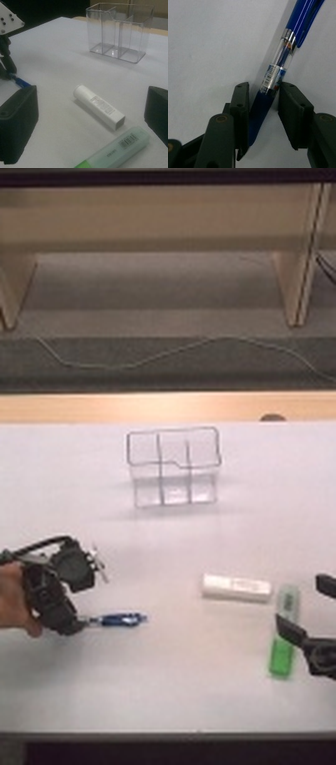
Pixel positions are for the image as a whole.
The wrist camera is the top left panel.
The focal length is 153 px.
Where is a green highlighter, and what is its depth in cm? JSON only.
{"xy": [115, 148], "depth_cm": 17.0}
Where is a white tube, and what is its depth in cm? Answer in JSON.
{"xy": [99, 106], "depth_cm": 21.5}
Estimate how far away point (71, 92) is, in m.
0.28
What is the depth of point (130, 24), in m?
0.28
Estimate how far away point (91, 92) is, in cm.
23.7
